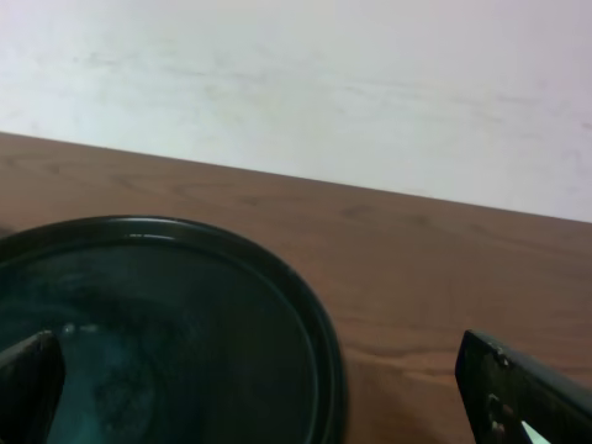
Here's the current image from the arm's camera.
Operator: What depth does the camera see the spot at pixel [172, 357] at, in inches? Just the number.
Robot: 11.6
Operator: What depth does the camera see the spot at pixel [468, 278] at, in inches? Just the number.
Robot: 17.2
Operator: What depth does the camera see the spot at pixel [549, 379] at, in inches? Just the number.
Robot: 3.0
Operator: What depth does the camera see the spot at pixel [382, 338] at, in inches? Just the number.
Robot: 13.6
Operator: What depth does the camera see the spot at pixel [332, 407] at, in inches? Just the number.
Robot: 10.6
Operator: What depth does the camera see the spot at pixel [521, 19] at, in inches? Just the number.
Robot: 19.3
